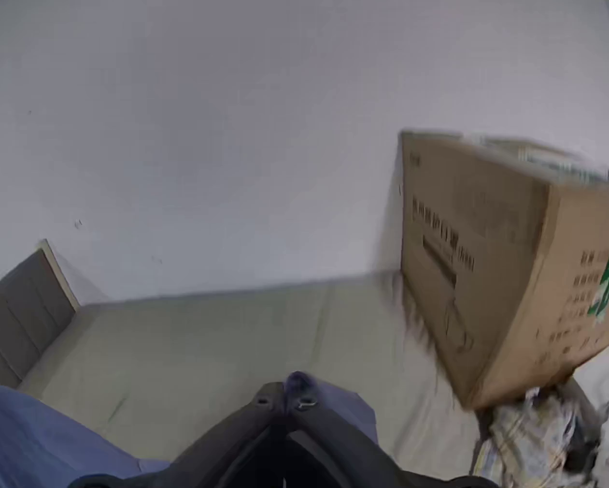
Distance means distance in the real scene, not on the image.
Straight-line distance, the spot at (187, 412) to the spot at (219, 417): 9.2 centimetres.
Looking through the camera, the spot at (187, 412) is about 53.8 centimetres away.
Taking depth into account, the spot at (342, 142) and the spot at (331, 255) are 38.5 centimetres apart.
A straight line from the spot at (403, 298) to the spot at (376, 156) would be 45.7 centimetres long.
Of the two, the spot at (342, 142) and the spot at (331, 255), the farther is the spot at (331, 255).
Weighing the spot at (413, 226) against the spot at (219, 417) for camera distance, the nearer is the spot at (219, 417).
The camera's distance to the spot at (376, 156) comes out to 81.0 centimetres.
